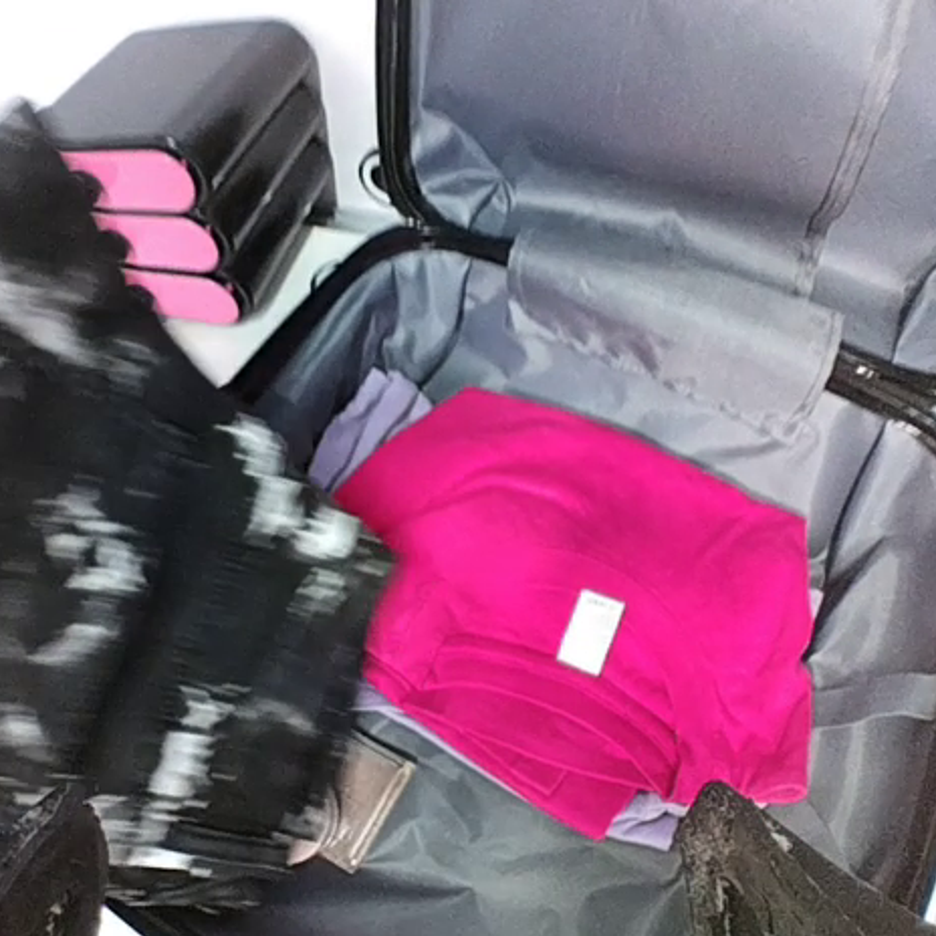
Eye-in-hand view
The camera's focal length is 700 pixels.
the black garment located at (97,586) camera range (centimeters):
21.6
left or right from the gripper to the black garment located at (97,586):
left
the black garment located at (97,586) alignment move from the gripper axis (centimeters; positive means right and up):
(-9.5, -3.7)
